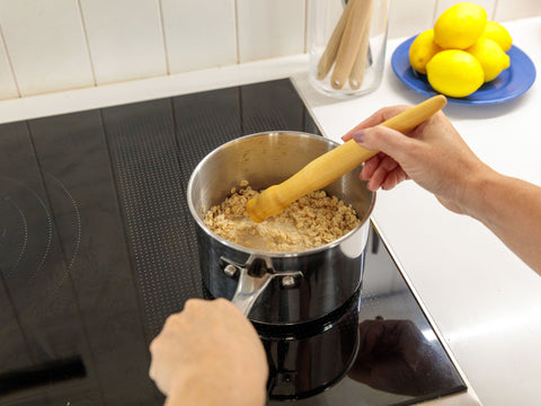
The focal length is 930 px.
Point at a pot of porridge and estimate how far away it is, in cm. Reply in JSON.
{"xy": [284, 244], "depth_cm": 100.4}
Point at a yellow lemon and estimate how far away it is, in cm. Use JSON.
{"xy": [454, 72], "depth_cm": 118.9}
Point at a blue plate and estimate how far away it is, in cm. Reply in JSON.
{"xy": [486, 91], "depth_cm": 123.6}
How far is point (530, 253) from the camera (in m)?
0.886
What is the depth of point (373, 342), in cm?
94.4
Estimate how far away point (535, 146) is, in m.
1.170
